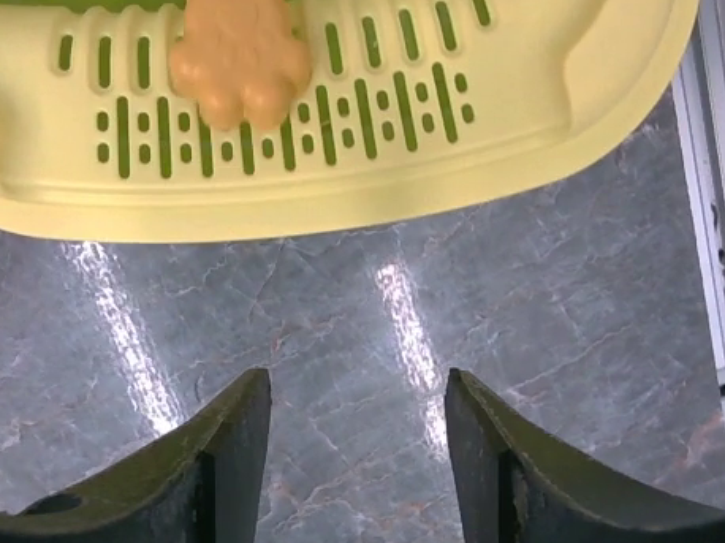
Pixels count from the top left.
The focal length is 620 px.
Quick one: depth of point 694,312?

12 in

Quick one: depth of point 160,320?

12 in

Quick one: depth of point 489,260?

12 in

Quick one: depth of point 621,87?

8 in

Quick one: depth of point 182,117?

8 in

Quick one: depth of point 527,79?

8 in

